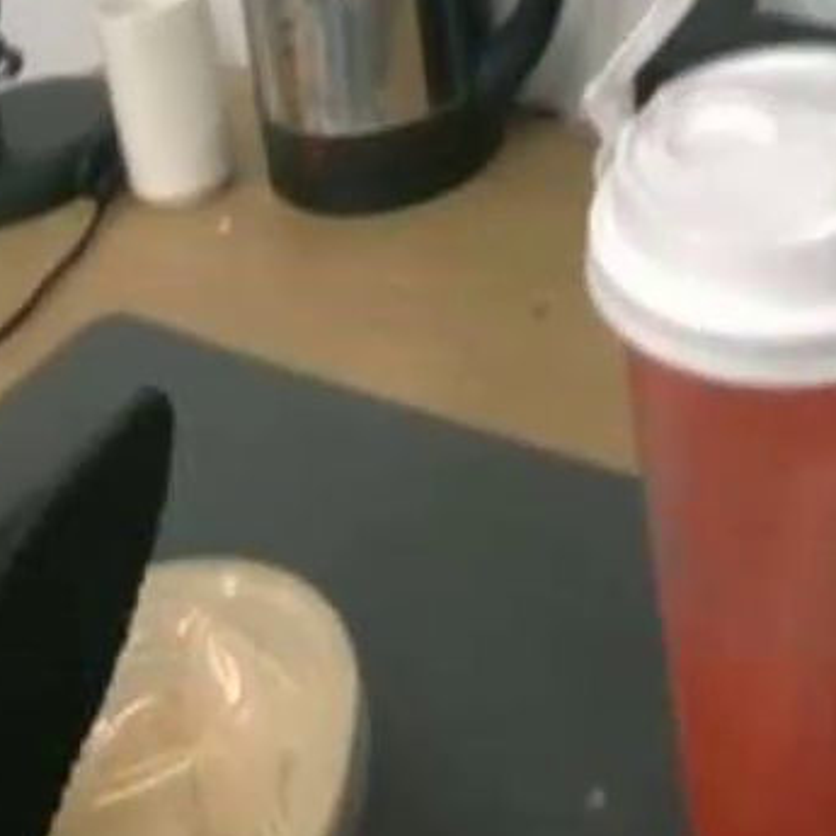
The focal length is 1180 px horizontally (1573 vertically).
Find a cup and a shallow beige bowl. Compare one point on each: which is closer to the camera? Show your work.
Cup: pixel (153, 18), depth ≈ 69.0 cm
Shallow beige bowl: pixel (209, 805), depth ≈ 36.2 cm
Compare the depths: 36.2 < 69.0
Closer: shallow beige bowl
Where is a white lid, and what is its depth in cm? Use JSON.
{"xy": [742, 260], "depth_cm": 23.6}
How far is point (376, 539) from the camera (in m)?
0.492
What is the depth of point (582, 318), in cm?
59.9
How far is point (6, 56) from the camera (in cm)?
79.2
